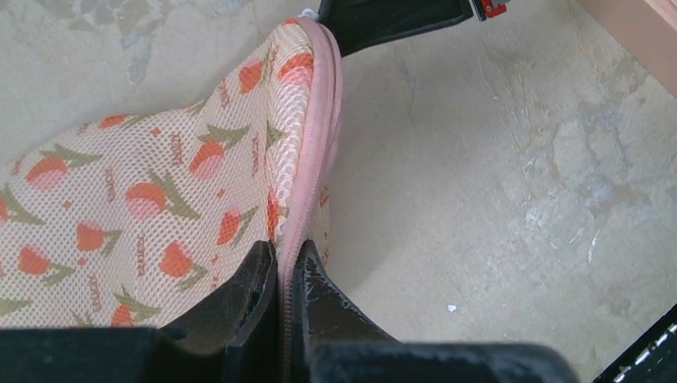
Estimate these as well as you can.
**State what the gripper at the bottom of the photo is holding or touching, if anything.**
It is holding the pink edge of a white mesh item with a red and green print.

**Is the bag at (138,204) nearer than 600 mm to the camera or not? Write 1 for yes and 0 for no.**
1

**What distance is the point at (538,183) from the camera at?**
299 mm

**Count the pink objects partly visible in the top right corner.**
Just one.

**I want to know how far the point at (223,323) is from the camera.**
78 mm

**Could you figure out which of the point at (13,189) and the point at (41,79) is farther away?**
the point at (41,79)

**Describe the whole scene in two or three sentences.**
A white mesh item with a red and green print and a pink edge is held up over a pale, mottled surface. Black gripper jaws pinch its edge at the bottom, and another black tool is at its top corner. Part of a pink object shows in the upper right, and a black object with white marks is in the lower right.

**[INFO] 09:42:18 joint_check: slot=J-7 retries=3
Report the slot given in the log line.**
The slot is J-7.

